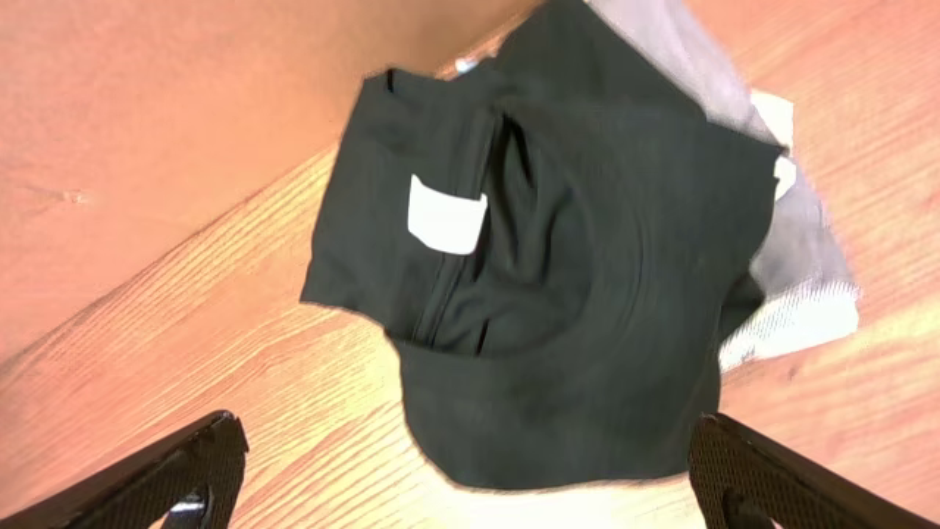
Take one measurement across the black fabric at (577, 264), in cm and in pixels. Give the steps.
Physical size ≈ 24.4 cm
Opposite edges: (333, 170), (735, 325)
Apparent size = sqrt((735 - 333)^2 + (325 - 170)^2) = 431 px
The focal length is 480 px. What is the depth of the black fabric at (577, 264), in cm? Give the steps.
Depth = focal length * physical size / apparent size = 480 * 24.4 / 431 = 27.2 cm
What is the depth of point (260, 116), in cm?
40.4
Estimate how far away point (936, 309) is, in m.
0.323
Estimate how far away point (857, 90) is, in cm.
35.8
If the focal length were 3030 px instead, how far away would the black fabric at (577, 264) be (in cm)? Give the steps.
Depth = focal length * physical size / apparent size = 3030 * 24.4 / 431 = 171.5 cm
